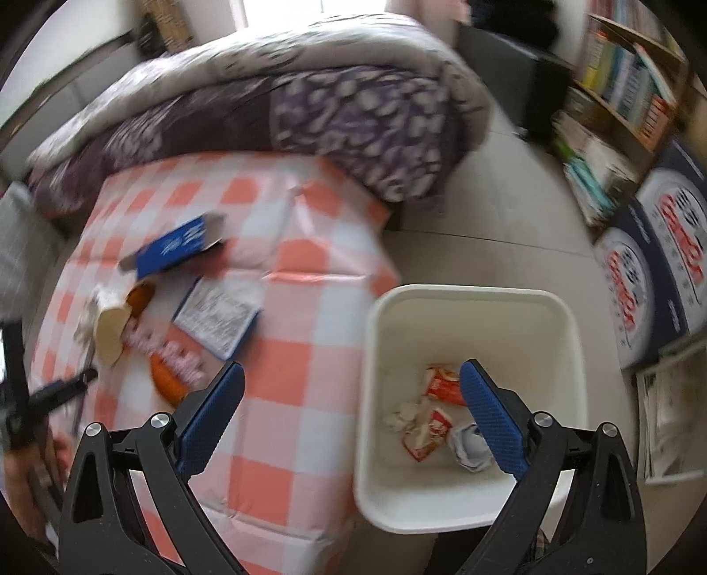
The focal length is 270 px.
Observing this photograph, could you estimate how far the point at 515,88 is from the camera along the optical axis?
717 millimetres

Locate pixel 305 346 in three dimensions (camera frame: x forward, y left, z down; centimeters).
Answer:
(23.2, 4.2, 5.0)

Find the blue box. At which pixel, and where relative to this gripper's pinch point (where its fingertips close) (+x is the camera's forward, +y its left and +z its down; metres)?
[177,243], offset (0.109, 0.184, -0.084)

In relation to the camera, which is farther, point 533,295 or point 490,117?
point 490,117

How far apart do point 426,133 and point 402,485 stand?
1.623 ft

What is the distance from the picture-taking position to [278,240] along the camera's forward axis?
0.955 feet

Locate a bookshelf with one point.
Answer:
[619,97]

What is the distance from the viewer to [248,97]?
350 mm

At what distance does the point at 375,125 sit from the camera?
1.134 feet

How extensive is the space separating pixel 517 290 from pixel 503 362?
14.0cm

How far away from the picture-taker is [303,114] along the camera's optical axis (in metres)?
0.360

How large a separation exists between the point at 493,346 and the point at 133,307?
441 millimetres

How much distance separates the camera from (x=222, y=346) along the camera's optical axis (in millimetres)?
218

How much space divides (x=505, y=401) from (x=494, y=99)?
148.2 centimetres

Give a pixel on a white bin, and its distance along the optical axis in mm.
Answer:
(469, 301), 252 mm

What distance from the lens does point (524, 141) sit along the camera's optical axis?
2.711 feet

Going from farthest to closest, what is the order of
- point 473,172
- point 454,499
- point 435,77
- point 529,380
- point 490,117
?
point 473,172 → point 490,117 → point 435,77 → point 529,380 → point 454,499

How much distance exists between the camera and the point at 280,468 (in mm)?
183

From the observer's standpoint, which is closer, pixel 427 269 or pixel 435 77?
pixel 435 77

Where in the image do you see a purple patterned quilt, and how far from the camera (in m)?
(309, 106), 0.351 m

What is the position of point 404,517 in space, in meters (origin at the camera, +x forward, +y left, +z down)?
(0.165, -0.042, 0.189)
